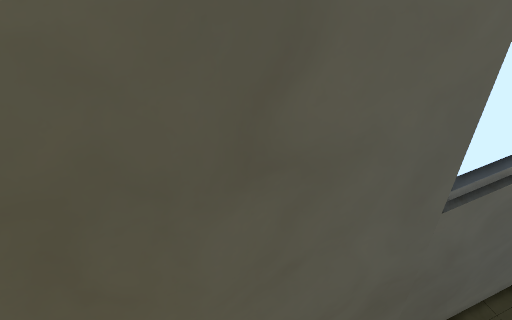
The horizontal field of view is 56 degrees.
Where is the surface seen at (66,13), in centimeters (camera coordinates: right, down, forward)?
(-24.4, -18.9, 61.7)

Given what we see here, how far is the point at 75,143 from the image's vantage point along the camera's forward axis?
0.741m

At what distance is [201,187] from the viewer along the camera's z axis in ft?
3.049

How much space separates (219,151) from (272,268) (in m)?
0.466

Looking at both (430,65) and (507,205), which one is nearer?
(430,65)

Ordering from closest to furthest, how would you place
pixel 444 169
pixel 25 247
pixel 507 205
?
1. pixel 25 247
2. pixel 444 169
3. pixel 507 205

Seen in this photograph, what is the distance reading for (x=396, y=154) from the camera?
3.838ft

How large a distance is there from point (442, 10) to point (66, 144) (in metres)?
0.733

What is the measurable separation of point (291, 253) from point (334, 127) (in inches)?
15.45

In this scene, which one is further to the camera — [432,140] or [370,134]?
[432,140]

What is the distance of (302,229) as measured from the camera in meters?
1.185

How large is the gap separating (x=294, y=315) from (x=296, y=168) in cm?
63.2

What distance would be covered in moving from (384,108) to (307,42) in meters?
0.297

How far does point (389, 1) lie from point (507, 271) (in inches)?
70.60

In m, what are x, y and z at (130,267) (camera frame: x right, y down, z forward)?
(-0.257, 0.220, 0.979)

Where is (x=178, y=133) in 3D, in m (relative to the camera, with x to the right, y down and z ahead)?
(-0.133, -0.045, 0.821)

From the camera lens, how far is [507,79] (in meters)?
1.340

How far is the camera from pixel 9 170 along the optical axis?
718 millimetres

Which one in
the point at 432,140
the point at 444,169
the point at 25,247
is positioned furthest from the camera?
the point at 444,169

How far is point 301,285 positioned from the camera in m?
1.363

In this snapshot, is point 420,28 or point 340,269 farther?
point 340,269

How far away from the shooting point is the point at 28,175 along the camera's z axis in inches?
29.07

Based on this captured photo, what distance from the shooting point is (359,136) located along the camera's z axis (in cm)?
105.8
